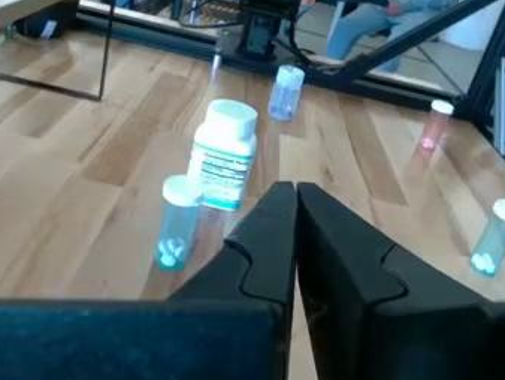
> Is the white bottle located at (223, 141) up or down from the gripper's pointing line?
down
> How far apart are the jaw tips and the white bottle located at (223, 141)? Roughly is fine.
roughly 27 cm
